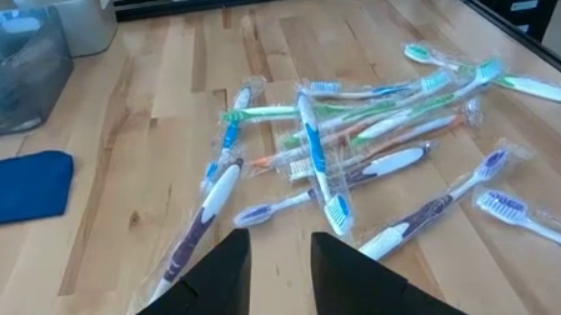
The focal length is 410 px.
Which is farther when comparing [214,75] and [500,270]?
[214,75]

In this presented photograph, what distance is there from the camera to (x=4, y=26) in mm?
525

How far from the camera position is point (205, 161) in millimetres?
366

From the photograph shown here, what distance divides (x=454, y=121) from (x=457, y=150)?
1.64 inches

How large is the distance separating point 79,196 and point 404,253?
271 mm

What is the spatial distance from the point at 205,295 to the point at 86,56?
58.1 cm

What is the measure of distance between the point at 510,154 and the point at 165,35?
0.456 m

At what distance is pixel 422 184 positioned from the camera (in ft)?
1.093

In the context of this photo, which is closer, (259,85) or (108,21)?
(259,85)

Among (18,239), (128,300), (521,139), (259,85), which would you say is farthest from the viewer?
(259,85)

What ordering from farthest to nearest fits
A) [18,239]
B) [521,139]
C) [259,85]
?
[259,85]
[521,139]
[18,239]

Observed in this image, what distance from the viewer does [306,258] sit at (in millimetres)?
285

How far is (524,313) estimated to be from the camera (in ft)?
0.822

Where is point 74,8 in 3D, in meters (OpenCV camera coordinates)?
(-0.281, -0.204, 0.534)

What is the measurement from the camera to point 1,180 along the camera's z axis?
36.0 cm

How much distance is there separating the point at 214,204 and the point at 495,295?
0.199 m

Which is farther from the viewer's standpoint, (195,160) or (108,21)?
(108,21)

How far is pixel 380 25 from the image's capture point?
1.883 feet

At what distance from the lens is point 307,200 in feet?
1.069

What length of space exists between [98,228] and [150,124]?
0.454 feet

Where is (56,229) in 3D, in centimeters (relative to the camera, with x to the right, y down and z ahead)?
(-18.5, 5.9, 31.5)

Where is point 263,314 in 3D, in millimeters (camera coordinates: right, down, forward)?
(-11, 100, 253)

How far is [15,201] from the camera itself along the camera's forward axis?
1.106ft
